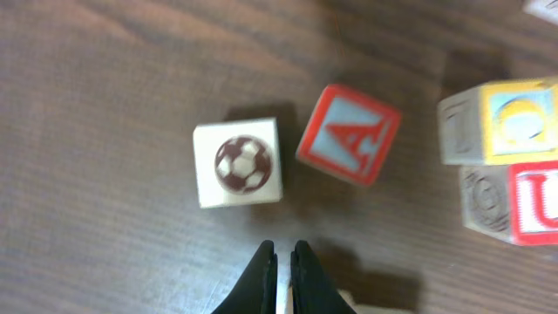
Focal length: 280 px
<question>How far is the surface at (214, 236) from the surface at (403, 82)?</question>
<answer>approx. 11.5 centimeters</answer>
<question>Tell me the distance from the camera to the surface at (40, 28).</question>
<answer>approx. 13.7 centimeters</answer>
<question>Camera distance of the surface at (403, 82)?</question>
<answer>approx. 13.4 centimeters</answer>
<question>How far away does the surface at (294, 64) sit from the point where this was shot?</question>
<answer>approx. 13.4 centimeters</answer>
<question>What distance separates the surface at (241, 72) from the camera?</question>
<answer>approx. 13.5 centimeters</answer>
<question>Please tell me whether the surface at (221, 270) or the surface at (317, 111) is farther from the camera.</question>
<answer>the surface at (221, 270)</answer>
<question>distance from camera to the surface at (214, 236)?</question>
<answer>approx. 13.4 centimeters</answer>
